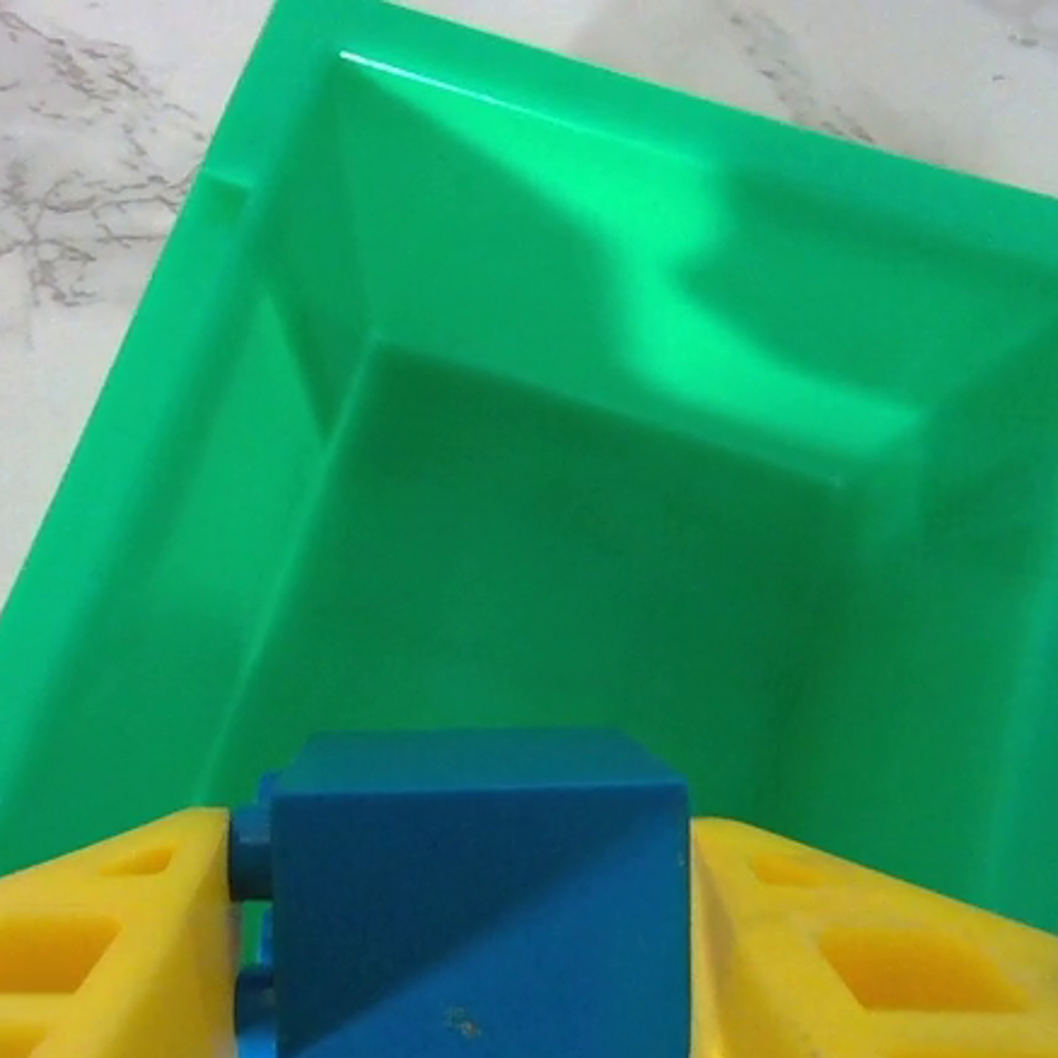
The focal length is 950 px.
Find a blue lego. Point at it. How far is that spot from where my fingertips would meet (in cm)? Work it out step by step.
Where the fingertips would meet: pixel (462, 870), depth ≈ 9.5 cm
Blue lego: pixel (481, 887), depth ≈ 8.6 cm
Ahead = object depth − fingertip depth = 8.6 − 9.5 = -0.9 cm
Right of the fingertips ≈ 0.2 cm
Down from the fingertips ≈ -0.1 cm
Distance = √(ahead² + right² + down²) = √((-0.9)² + 0.2² + (-0.1)²) = 0.9 cm
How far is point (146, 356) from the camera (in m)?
0.11
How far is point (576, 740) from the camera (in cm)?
11.5
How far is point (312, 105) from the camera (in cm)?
11.9
